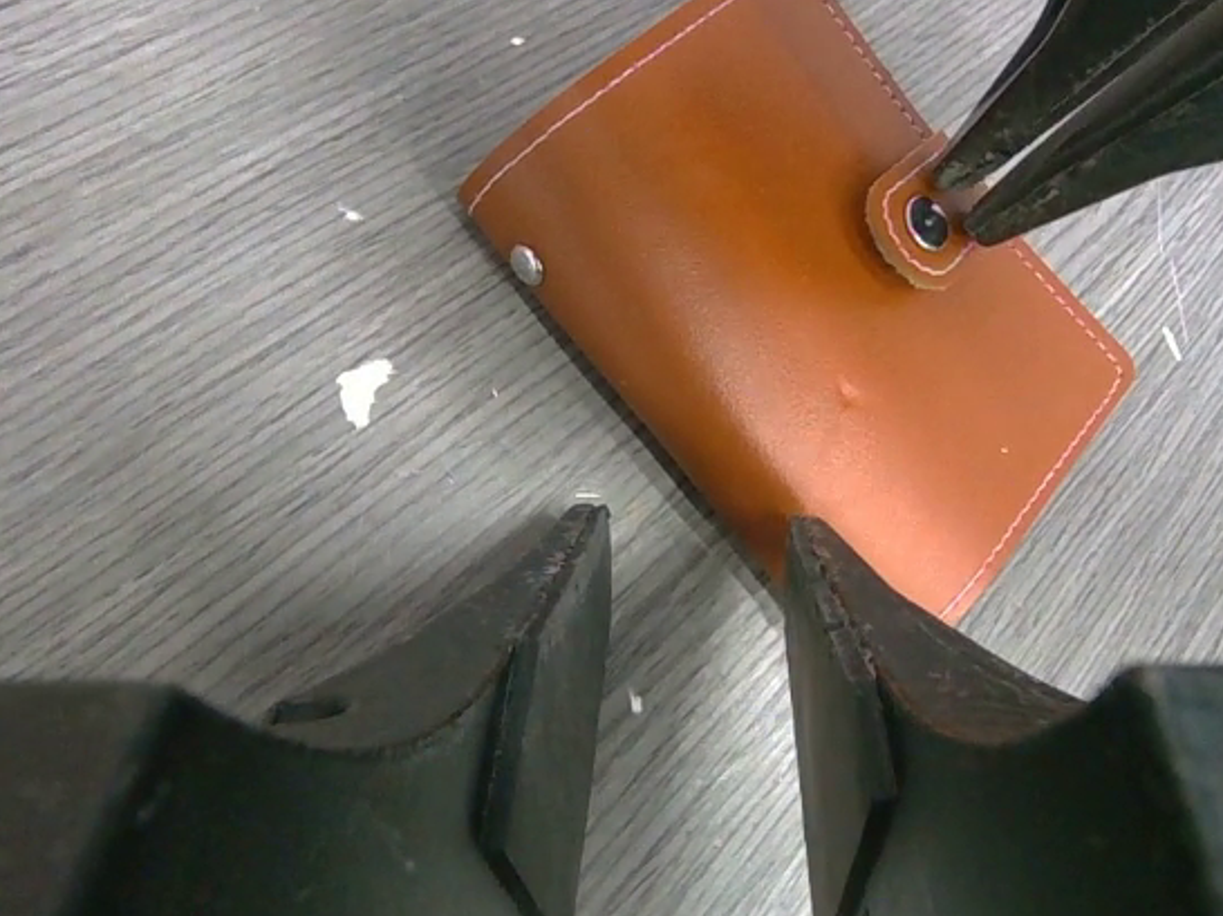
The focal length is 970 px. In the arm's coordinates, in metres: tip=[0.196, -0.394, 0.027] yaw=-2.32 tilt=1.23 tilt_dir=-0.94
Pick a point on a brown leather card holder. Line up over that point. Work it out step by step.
Brown leather card holder: at (872, 375)
Where the gripper would land: (663, 547)
Gap right in the picture ≈ 0.026 m
Gap up in the picture ≈ 0.027 m
Picture right, in the arm's axes = (cos(yaw), sin(yaw)) = (cos(-2.32), sin(-2.32)) = (-0.681, -0.732)
Picture up, in the arm's axes = (-sin(yaw), cos(yaw)) = (0.732, -0.681)
Move = gap right × picture right + gap up × picture up = 0.026 × (-0.681, -0.732) + 0.027 × (0.732, -0.681) = (0.002, -0.037) m
New position = tip + move = (0.196, -0.394) + (0.002, -0.037) = (0.198, -0.431) m
Length of the move = √(0.002² + (-0.037)²) = 0.037 m
Lined up already (within 0.02 m)? 0.037 ≥ 0.02, so no
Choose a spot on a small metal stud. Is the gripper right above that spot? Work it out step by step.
Small metal stud: at (529, 267)
Where the gripper would land: (663, 547)
Gap right in the picture ≈ -0.029 m
Gap up in the picture ≈ 0.039 m
Picture right, in the arm's axes = (cos(yaw), sin(yaw)) = (cos(-2.32), sin(-2.32)) = (-0.681, -0.732)
Picture up, in the arm's axes = (-sin(yaw), cos(yaw)) = (0.732, -0.681)
Move = gap right × picture right + gap up × picture up = -0.029 × (-0.681, -0.732) + 0.039 × (0.732, -0.681) = (0.048, -0.005) m
New position = tip + move = (0.196, -0.394) + (0.048, -0.005) = (0.244, -0.399) m
Length of the move = √(0.048² + (-0.005)²) = 0.048 m
Lined up (within 0.02 m)? 0.048 ≥ 0.02, so no
